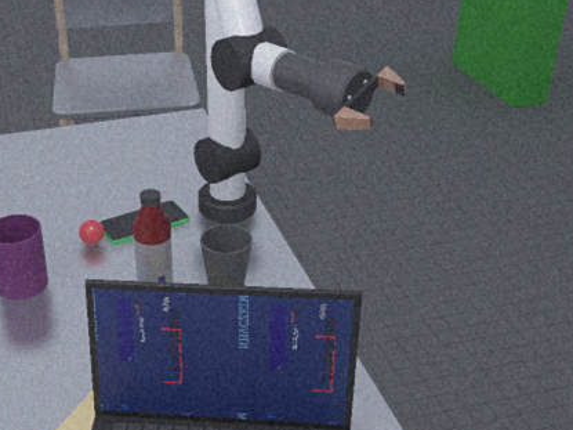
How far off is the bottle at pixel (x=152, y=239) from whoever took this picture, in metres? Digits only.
1.223
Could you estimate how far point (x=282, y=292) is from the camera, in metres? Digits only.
0.984
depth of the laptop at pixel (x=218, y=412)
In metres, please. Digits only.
1.060
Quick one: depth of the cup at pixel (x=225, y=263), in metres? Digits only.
1.259
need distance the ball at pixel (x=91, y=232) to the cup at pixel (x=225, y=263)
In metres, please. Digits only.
0.260
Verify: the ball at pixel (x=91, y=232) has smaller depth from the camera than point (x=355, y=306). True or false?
false
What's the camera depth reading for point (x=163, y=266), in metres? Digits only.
1.255
